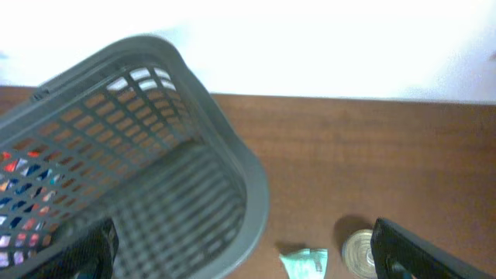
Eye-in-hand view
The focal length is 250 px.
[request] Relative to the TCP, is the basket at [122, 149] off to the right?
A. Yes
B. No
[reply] B. No
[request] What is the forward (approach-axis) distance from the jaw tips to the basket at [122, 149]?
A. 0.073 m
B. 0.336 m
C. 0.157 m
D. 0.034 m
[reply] B. 0.336 m
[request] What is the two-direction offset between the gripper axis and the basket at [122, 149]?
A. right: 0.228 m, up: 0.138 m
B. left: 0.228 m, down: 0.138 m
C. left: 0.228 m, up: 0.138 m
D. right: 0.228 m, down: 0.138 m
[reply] B. left: 0.228 m, down: 0.138 m
